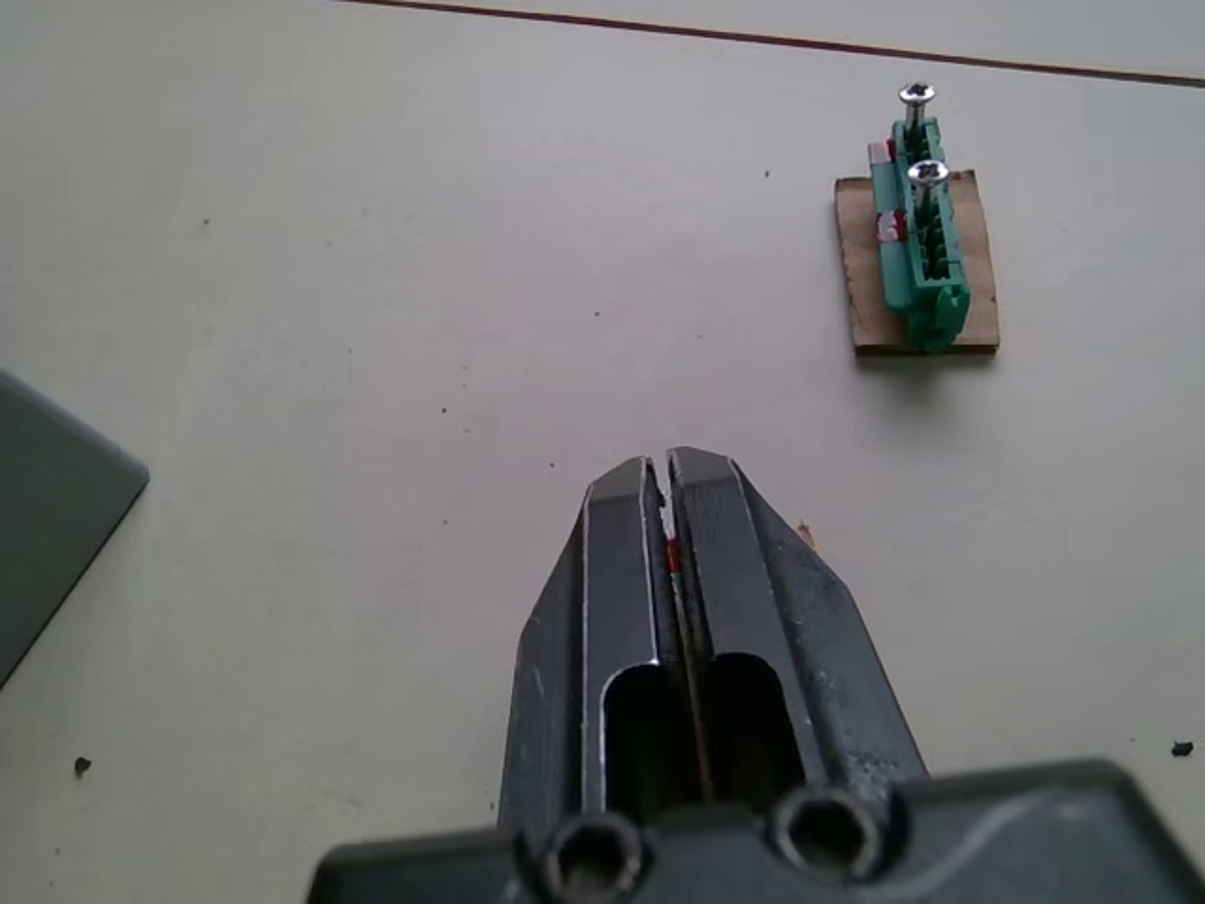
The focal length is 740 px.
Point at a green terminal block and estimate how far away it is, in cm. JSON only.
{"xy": [927, 287], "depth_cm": 12.4}
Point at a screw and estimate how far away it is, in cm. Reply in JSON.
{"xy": [914, 95], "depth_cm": 13.5}
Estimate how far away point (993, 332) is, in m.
0.134
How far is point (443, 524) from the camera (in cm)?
14.1
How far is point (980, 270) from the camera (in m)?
0.140
